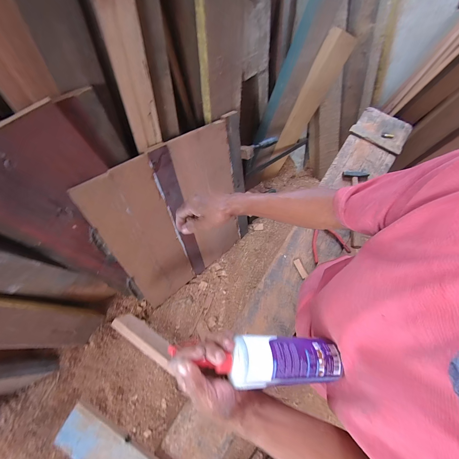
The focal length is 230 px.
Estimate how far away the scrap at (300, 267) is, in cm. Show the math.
Opposite edges: (295, 259), (305, 278)
True size ~ 7.6 cm
Apparent size = sqrt((305 - 295)**2 + (278 - 259)**2) = 21 px
Depth = focal length * true size / apparent size = 230 * 7.6 / 21 = 83.2 cm
